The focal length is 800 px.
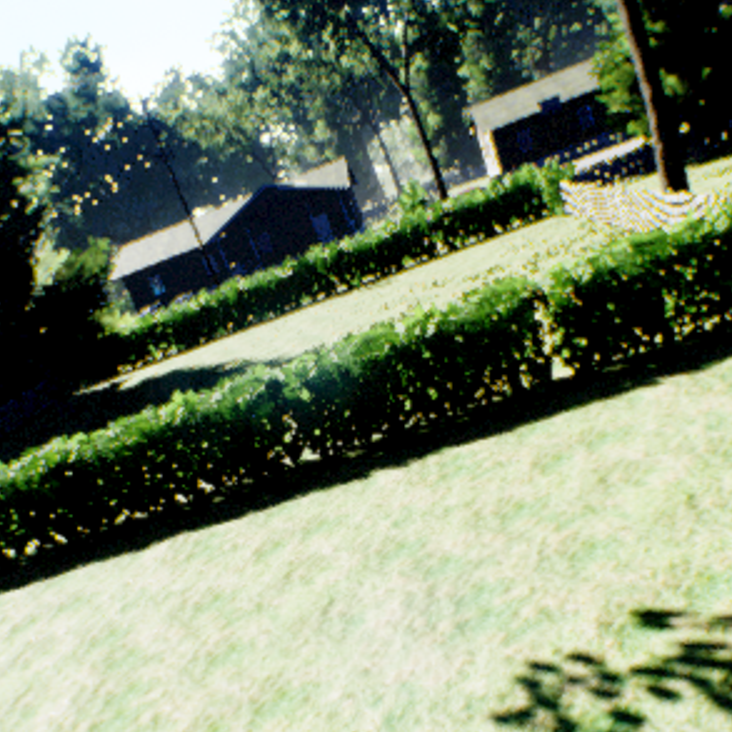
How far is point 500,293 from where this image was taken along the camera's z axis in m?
12.9

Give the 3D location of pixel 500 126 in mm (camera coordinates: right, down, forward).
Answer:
(10590, -18456, 67572)

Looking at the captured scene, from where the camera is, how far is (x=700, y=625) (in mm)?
6220

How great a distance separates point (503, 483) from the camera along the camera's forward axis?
10.3 m

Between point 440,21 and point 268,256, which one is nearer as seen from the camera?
point 440,21

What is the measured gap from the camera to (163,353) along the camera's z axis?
39536mm

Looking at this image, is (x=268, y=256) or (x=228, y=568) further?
(x=268, y=256)

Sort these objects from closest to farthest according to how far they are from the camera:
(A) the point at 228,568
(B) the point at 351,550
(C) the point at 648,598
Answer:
(C) the point at 648,598 < (B) the point at 351,550 < (A) the point at 228,568

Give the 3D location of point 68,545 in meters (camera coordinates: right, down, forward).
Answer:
(-5.62, 3.44, 14.54)

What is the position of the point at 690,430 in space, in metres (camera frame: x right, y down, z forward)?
(3.95, 0.86, 9.87)

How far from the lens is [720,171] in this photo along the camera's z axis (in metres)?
30.8

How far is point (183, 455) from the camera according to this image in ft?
44.4

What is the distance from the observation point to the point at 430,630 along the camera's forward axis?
7.47 meters

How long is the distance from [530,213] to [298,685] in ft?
107

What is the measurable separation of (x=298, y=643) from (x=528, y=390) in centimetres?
702

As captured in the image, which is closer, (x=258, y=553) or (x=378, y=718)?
(x=378, y=718)

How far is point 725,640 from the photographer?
19.5 ft

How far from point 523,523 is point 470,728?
3.39 meters

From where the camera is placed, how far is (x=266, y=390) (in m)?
13.5

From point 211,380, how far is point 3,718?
746 inches

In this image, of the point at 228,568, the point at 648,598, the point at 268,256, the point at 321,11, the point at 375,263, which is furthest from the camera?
the point at 268,256

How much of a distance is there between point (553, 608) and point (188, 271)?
64.8m

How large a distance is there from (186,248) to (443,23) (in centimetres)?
2590
